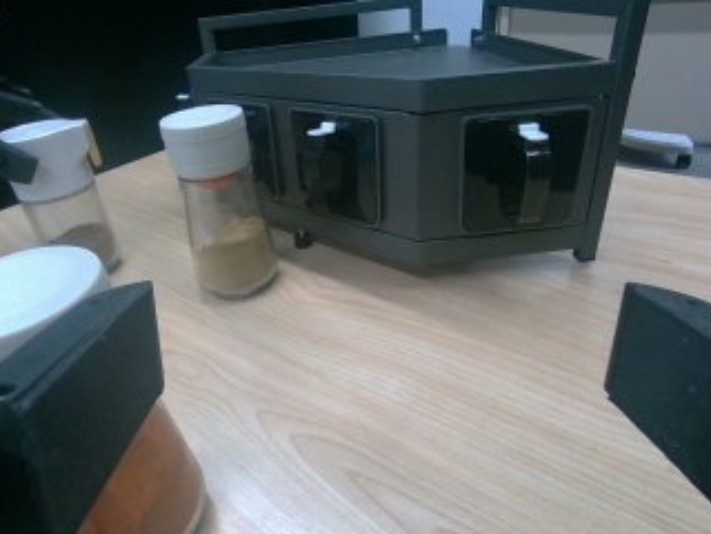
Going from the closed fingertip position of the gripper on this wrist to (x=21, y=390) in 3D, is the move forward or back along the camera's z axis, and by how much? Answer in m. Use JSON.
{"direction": "back", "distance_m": 0.055}

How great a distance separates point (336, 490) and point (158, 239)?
13.94 inches

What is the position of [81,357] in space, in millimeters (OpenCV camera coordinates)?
(-40, 13, 68)

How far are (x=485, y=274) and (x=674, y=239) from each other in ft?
0.548

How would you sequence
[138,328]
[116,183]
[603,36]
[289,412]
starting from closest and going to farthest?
[138,328]
[289,412]
[116,183]
[603,36]

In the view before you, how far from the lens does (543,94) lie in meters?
0.314

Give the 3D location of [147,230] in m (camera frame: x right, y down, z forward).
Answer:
(-0.227, -0.040, 0.518)

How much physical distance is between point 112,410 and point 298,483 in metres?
0.189

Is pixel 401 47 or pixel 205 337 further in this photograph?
pixel 401 47

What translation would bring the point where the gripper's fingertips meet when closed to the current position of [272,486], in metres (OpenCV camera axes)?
(-0.047, 0.103, 0.131)

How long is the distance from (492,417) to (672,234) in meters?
0.269

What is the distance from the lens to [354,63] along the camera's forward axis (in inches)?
20.87

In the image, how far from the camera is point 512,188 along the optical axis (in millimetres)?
336

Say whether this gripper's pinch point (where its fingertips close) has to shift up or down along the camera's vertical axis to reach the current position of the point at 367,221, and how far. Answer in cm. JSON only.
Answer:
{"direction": "up", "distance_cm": 4.4}

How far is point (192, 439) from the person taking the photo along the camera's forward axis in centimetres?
27.2

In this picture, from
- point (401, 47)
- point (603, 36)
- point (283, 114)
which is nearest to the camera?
point (283, 114)

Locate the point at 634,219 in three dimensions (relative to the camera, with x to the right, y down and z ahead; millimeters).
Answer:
(254, -44, 448)

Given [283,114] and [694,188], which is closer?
[283,114]

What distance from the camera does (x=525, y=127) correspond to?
1.041 feet

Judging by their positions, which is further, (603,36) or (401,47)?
(603,36)

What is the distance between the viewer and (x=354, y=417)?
10.93 inches

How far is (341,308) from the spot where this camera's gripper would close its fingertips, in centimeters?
26.0

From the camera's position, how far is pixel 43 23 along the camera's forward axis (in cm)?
96.8

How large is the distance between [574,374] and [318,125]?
24.7 cm

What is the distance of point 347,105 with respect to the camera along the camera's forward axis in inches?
13.68

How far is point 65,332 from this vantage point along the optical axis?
2.85 inches

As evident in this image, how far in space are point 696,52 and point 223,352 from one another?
1573mm
